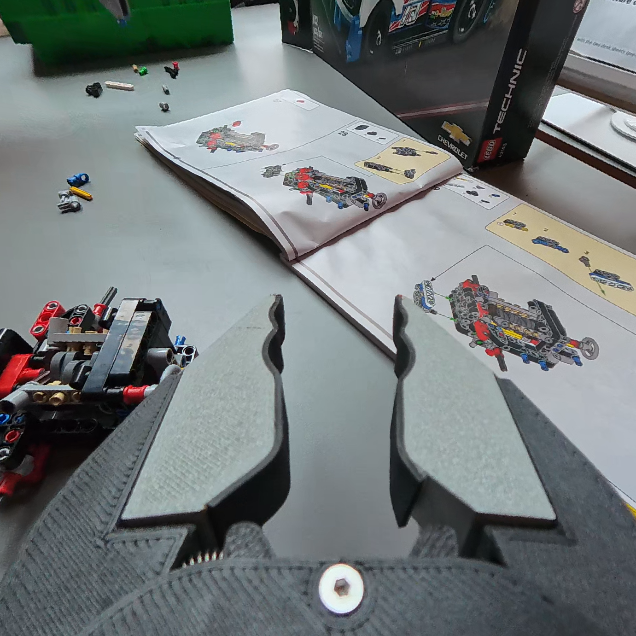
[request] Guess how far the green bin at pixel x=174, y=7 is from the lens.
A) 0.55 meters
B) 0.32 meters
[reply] A) 0.55 meters
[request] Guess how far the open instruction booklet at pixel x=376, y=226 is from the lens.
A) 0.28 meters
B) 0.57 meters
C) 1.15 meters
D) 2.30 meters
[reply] A) 0.28 meters
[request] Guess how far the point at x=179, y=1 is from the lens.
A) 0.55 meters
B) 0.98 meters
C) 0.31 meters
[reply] A) 0.55 meters
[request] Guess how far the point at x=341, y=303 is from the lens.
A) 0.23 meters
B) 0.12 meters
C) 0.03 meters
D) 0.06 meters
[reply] A) 0.23 meters
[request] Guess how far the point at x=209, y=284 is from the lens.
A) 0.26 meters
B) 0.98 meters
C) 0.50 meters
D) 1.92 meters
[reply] A) 0.26 meters
